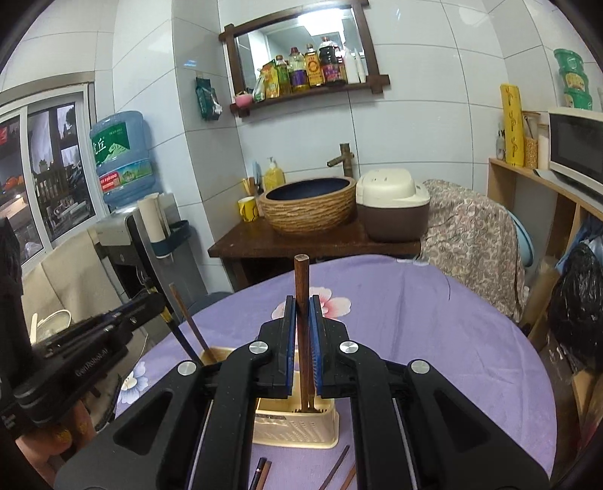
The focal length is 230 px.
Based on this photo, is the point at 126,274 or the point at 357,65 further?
the point at 126,274

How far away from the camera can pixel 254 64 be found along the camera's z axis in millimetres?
919

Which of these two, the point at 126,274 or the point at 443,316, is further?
the point at 126,274

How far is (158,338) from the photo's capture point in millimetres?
989

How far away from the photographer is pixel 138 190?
749mm

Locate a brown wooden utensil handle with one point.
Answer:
(301, 279)

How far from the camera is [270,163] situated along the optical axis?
43.42 inches

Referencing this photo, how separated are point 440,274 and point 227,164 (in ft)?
3.272

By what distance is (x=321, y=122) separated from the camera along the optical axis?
98.4 centimetres

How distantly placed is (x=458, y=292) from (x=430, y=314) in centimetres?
9.5

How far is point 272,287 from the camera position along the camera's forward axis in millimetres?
568

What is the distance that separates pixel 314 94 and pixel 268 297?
88.5cm

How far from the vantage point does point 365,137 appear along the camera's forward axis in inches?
38.11

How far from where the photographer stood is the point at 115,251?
2.497 feet

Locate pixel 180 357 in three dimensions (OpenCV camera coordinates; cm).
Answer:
(-25.1, 23.4, 39.0)

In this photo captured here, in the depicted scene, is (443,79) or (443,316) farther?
(443,79)

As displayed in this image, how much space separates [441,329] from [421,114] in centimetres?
94.1

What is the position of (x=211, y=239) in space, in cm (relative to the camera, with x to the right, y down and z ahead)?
(-39.0, -1.7, 94.9)

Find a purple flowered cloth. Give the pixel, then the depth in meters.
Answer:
[414,320], 0.381 meters
